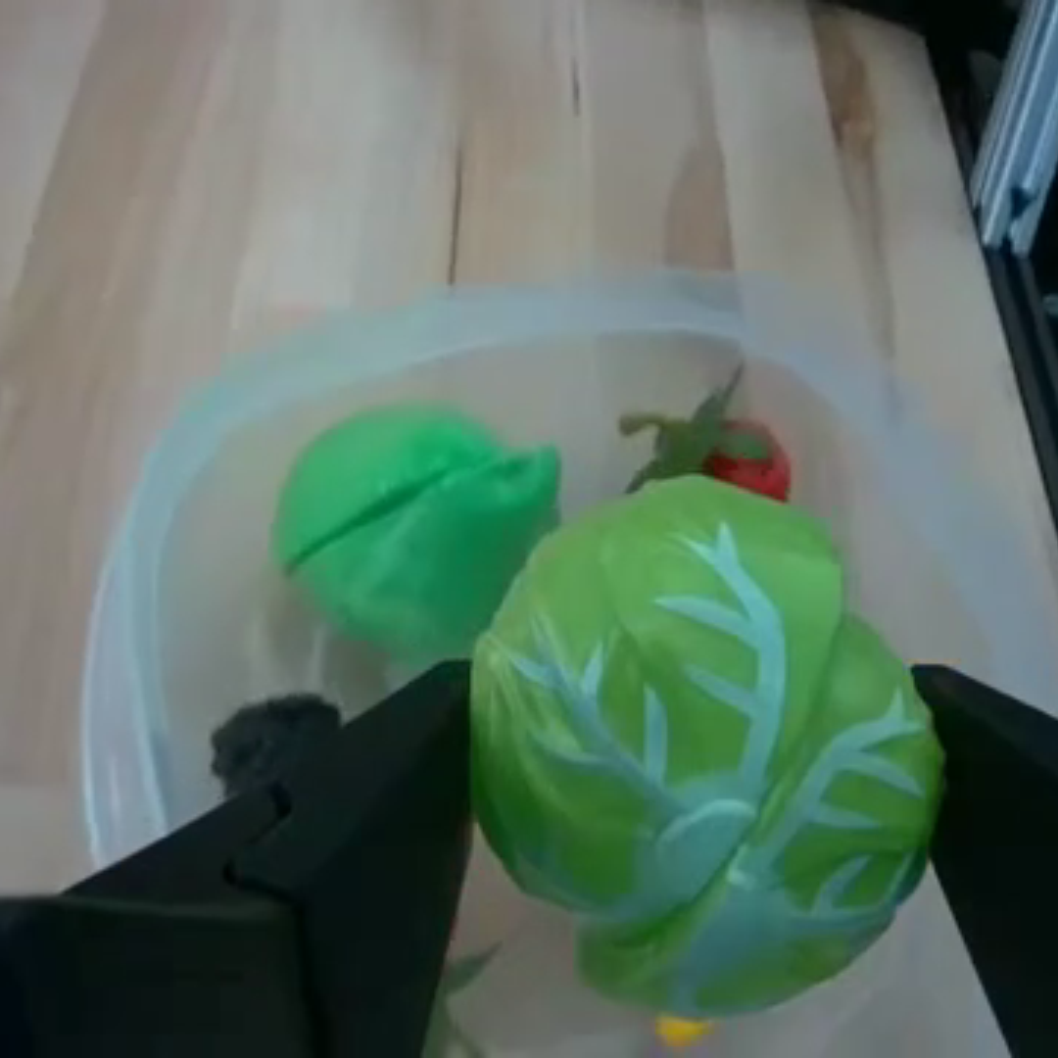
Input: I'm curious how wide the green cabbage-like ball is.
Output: 4.4 centimetres
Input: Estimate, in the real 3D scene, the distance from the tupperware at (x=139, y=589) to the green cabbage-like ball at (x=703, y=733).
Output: 17.4 centimetres
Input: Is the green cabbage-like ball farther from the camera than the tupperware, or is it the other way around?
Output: The tupperware
